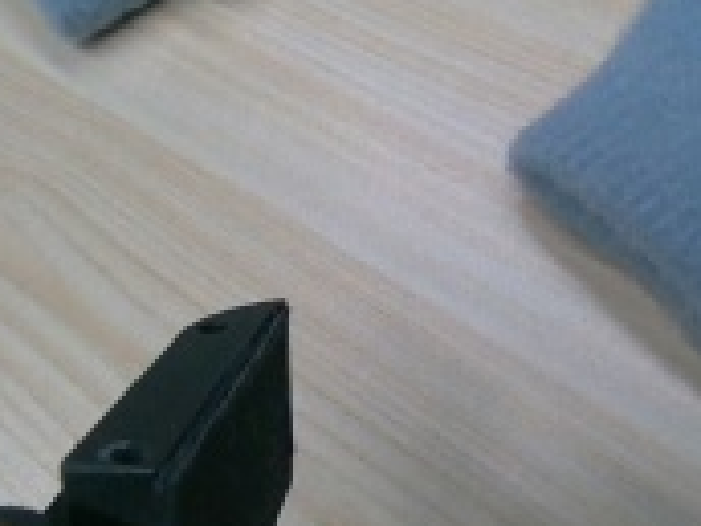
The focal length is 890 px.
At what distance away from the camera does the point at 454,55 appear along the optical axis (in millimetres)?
177

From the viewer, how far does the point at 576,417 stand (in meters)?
0.134

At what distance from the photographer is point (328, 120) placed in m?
0.179

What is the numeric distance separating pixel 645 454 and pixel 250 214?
0.086 metres

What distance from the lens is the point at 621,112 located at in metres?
0.141

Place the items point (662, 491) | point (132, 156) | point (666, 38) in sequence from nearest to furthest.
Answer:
1. point (662, 491)
2. point (666, 38)
3. point (132, 156)

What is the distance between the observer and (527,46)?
0.567 feet

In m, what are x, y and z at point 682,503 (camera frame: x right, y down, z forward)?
(0.048, 0.035, 0.123)

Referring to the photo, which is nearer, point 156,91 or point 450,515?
point 450,515

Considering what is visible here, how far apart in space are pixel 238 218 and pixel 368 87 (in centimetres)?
3.7

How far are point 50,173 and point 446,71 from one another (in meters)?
0.084

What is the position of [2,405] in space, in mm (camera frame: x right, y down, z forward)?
(-62, 26, 168)

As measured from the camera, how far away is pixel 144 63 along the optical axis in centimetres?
20.2

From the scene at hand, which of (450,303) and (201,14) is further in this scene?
(201,14)

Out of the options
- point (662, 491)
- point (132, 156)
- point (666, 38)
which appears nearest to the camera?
point (662, 491)

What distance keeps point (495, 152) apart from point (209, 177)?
5.7 centimetres

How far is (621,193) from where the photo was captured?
0.133 metres

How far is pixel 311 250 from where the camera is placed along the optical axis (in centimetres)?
16.4

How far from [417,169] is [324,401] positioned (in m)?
0.047

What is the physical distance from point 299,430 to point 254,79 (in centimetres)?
7.8

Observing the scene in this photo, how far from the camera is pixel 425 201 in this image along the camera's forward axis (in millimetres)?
162

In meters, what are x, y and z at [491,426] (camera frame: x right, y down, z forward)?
(0.022, 0.026, 0.138)
